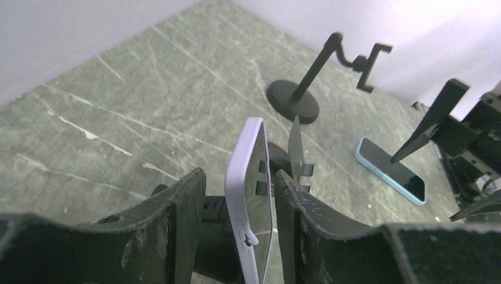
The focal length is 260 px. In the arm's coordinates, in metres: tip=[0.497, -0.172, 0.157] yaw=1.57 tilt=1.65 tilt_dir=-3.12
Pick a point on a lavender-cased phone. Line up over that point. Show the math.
Lavender-cased phone: pixel (249, 196)
Going straight down, the gripper lands at: (239, 173)
Gap right in the image: about 0.010 m
Gap up in the image: about -0.007 m
Image right, in the arm's axes = (cos(yaw), sin(yaw)) = (cos(1.57), sin(1.57)) = (0.001, 1.000)
Image up, in the arm's axes = (-sin(yaw), cos(yaw)) = (-1.000, 0.001)
Move = gap right * image right + gap up * image up = 0.010 * (0.001, 1.000) + (-0.007) * (-1.000, 0.001) = (0.007, 0.010) m
Target = tip + move = (0.497, -0.172) + (0.007, 0.010) = (0.504, -0.162) m
Distance to move = sqrt(0.007^2 + 0.010^2) = 0.012 m
Lined up before moving (within 0.02 m)? 0.012 < 0.02, so yes
